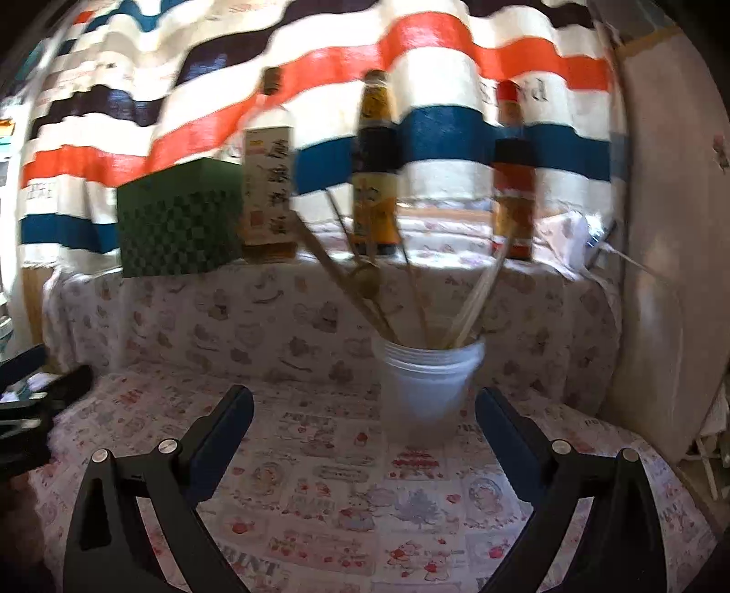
Between the surface at (192, 243) and the surface at (317, 513), the one lying at greater depth is the surface at (192, 243).
The distance of the surface at (474, 488) from the surface at (356, 463) is about 10.1 centimeters.
From the viewpoint of this photo, the surface at (424, 495) is 17.6 centimeters away.
The actual distance between the surface at (192, 243) and the surface at (317, 513) is close to 29.1 centimeters.
In camera coordinates, the surface at (132, 332) has a depth of 32.6 centimeters.
In this image, the depth of the surface at (474, 488) is roughly 17.6 centimeters.
The picture puts the surface at (356, 463) at a depth of 21.1 centimeters.
